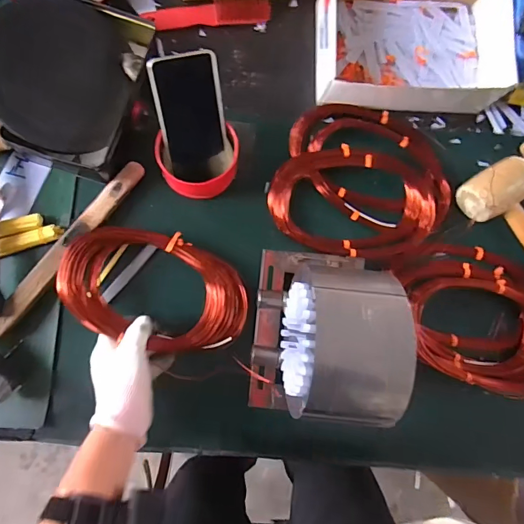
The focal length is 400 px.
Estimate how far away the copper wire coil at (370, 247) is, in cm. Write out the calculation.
Opposite edges: (267, 192), (436, 212)
Physical size ≈ 23.3 cm
Size in the image = √((436 − 267)² + (212 − 192)²) = 170 px
Depth = focal length × physical size ÷ size in the image = 400 × 23.3 ÷ 170 = 54.8 cm
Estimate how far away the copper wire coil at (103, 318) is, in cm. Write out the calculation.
Opposite edges: (56, 283), (248, 299)
Physical size ≈ 25.0 cm
Size in the image = √((248 − 56)² + (299 − 283)²) = 193 px
Depth = focal length × physical size ÷ size in the image = 400 × 25.0 ÷ 193 = 51.8 cm
